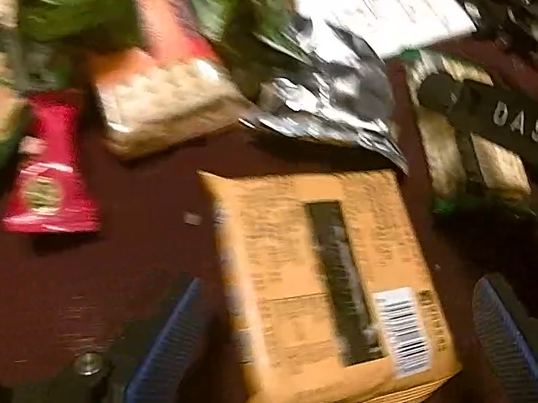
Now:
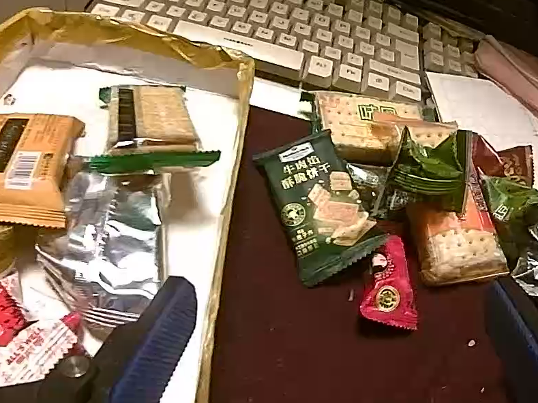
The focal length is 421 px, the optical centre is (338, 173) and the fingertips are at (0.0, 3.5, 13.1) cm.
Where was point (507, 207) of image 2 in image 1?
[222, 18]
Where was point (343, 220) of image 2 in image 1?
out of view
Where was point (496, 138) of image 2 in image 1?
out of view
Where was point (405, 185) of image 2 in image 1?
[37, 35]
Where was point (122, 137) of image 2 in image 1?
out of view
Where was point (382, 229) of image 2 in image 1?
[38, 103]
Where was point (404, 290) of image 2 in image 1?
[68, 177]
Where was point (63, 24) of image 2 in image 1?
out of view
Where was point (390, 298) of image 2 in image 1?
[49, 194]
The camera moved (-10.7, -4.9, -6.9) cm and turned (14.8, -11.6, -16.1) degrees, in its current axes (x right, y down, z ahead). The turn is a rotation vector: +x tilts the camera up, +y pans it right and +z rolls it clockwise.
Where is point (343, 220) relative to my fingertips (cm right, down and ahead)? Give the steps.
Same point in image 1: out of view, so can't triangulate
Depth ≈ 22.7 cm
Right of the camera = (x − centre x) × depth / focal length = (343 − 338) × 22.7 / 421 = 0.3 cm
Down from the camera = (y − centre y) × depth / focal length = (220 − 173) × 22.7 / 421 = 2.5 cm
From the fingertips = (right, down, depth) − fingertips = (0.3, 2.5, 22.7) − (0.0, 3.5, 13.1) = (0.3, -1.0, 9.6) cm
Between the fingers? no
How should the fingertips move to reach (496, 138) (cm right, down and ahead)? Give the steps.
Same point in image 1: out of view, so can't triangulate
Depth ≈ 33.1 cm
Right of the camera ≈ 13.1 cm
Down from the camera ≈ -2.9 cm
From the fingertips = (right, down, depth) − fingertips = (13.1, -2.9, 33.1) − (0.0, 3.5, 13.1) = (13.1, -6.4, 20.0) cm
Between the fingers? no
